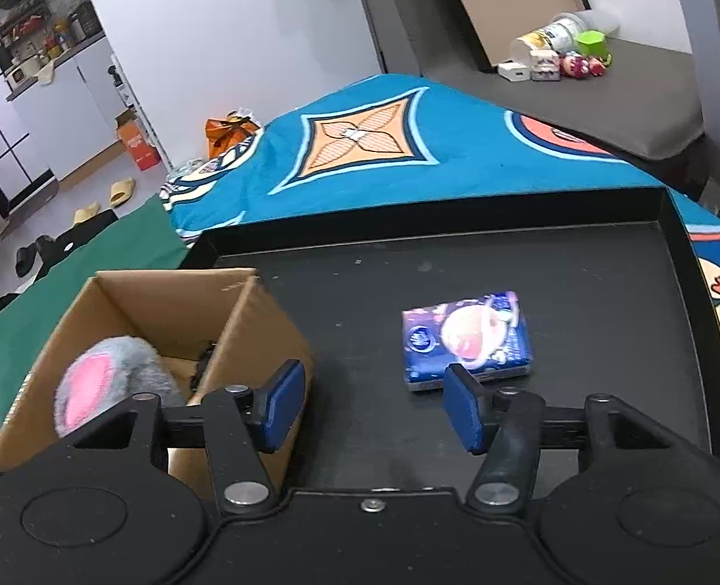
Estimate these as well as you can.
From where this photo was taken, how far away is the spot at pixel (631, 360)? Answer in centimetres.
21.1 cm.
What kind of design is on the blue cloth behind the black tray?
It has an orange four-pointed, petal-like design framed by dark and white outlines.
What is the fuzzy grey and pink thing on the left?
It looks like a plush toy.
How far does the camera sit from the tissue pack at (467, 340)? Answer in centimetres.
23.5 cm.
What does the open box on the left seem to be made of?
Brown cardboard
